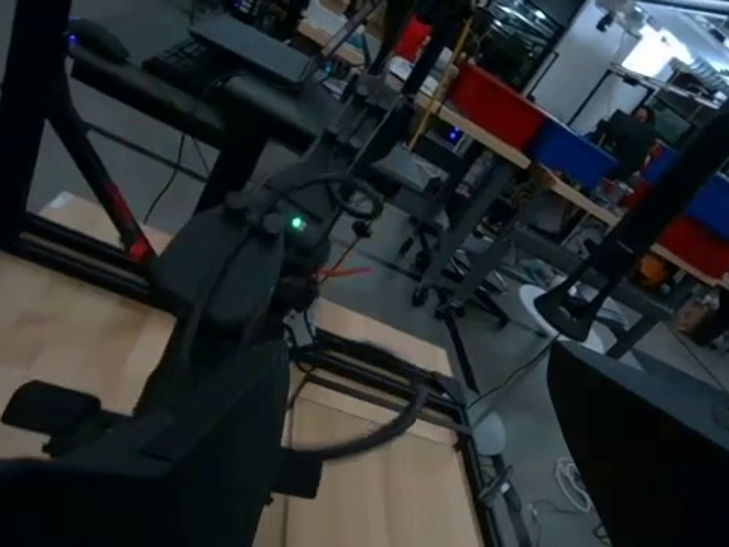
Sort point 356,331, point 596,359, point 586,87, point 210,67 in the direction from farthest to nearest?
point 586,87, point 210,67, point 356,331, point 596,359

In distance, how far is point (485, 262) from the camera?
8.690ft

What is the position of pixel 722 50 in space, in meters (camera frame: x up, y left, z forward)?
(2.216, -3.560, 4.832)

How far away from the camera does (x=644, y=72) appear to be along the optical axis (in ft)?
17.095

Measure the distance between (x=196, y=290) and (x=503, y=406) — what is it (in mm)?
2391

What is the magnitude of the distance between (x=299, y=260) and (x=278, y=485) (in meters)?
0.153

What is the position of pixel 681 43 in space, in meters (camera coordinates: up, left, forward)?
(2.350, -3.233, 4.966)

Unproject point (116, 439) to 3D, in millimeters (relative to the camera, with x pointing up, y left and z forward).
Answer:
(-21, 31, 62)

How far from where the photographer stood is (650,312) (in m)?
2.871

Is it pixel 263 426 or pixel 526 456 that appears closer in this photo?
pixel 263 426

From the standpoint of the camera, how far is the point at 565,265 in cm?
256.6

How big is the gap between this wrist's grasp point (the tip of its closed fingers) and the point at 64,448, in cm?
26.3

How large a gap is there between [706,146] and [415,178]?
1124 mm

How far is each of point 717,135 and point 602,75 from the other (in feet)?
14.164

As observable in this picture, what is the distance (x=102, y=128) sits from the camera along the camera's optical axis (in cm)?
259.8

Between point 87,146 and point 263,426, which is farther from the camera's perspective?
point 87,146

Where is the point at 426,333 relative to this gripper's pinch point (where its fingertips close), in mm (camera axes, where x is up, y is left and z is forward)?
(-295, -311, 2484)

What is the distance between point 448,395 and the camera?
865 millimetres

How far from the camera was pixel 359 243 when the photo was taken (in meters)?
2.998

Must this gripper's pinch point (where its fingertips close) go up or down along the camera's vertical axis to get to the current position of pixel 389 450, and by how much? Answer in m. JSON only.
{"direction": "down", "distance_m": 0.164}

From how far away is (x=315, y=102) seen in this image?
3.736 feet

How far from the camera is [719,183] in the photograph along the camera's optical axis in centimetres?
242.5

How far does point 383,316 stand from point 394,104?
2063 millimetres

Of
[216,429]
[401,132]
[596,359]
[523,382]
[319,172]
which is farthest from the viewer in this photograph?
[523,382]

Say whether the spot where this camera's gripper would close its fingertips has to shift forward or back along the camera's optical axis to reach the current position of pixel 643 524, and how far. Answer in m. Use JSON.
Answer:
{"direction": "back", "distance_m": 0.034}

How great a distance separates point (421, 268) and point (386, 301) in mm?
505

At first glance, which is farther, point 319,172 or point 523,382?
point 523,382
